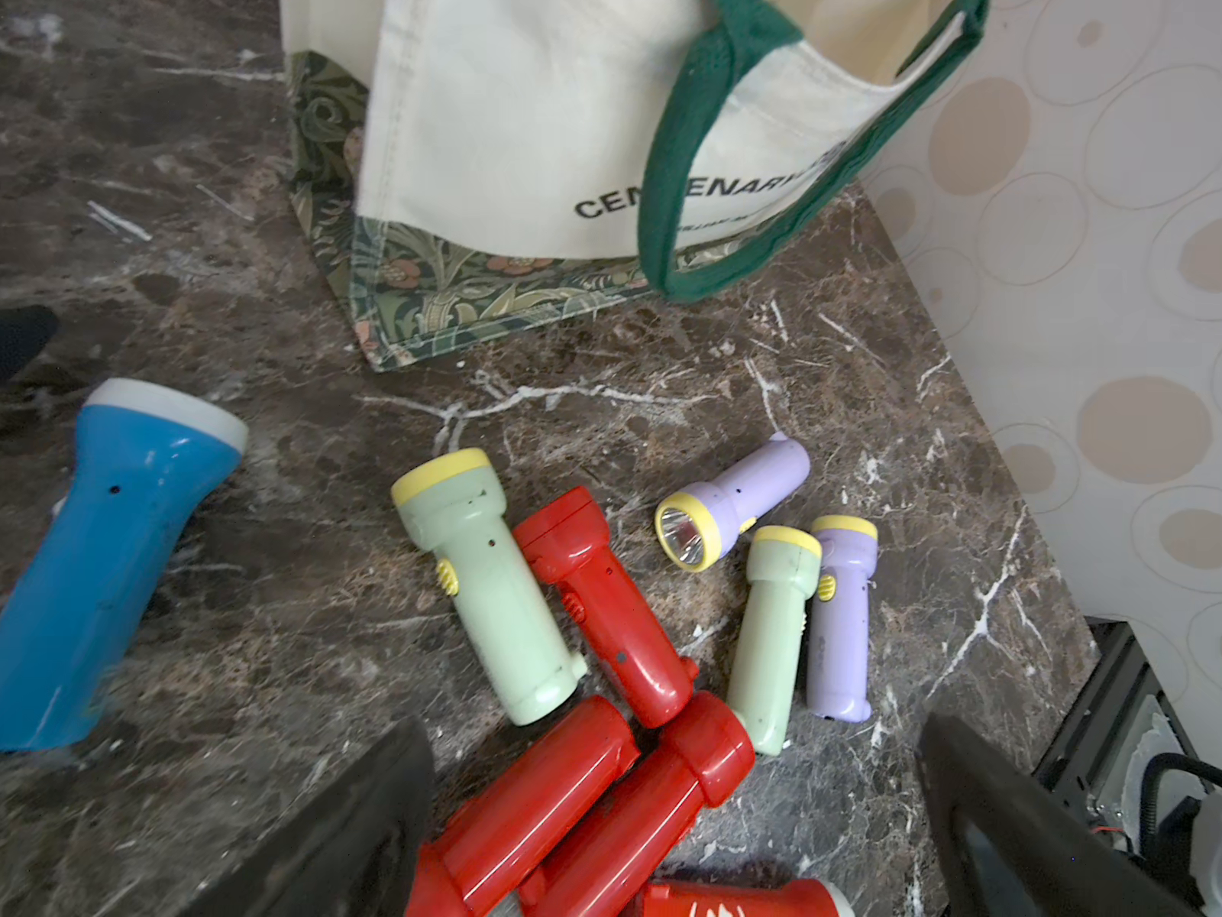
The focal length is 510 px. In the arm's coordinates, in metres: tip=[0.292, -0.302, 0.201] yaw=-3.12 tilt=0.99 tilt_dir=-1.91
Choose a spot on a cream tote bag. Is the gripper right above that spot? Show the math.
Cream tote bag: pixel (504, 158)
Spot straight below the gripper: (486, 726)
Gap right in the image: about -0.046 m, ignoring height (the point only appears right of the landing spot because of the viewpoint)
Gap up in the image: about 0.177 m
Image right, in the arm's axes = (cos(yaw), sin(yaw)) = (cos(-3.12), sin(-3.12)) = (-1.000, -0.022)
Image up, in the arm's axes = (-sin(yaw), cos(yaw)) = (0.022, -1.000)
Move = gap right * image right + gap up * image up = -0.046 * (-1.000, -0.022) + 0.177 * (0.022, -1.000) = (0.050, -0.176) m
Goal = tip + move = (0.292, -0.302) + (0.050, -0.176) = (0.342, -0.478) m
Distance to move = sqrt(0.050^2 + (-0.176)^2) = 0.183 m
Lined up (within 0.02 m)? 0.183 >= 0.02, so no
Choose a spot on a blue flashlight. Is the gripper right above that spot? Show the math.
Blue flashlight: pixel (107, 555)
Spot straight below the gripper: (486, 726)
Gap right in the image: about -0.142 m
Gap up in the image: about 0.052 m
Image right, in the arm's axes = (cos(yaw), sin(yaw)) = (cos(-3.12), sin(-3.12)) = (-1.000, -0.022)
Image up, in the arm's axes = (-sin(yaw), cos(yaw)) = (0.022, -1.000)
Move = gap right * image right + gap up * image up = -0.142 * (-1.000, -0.022) + 0.052 * (0.022, -1.000) = (0.143, -0.049) m
Goal = tip + move = (0.292, -0.302) + (0.143, -0.049) = (0.435, -0.351) m
Distance to move = sqrt(0.143^2 + (-0.049)^2) = 0.151 m
Lined up (within 0.02 m)? 0.151 >= 0.02, so no
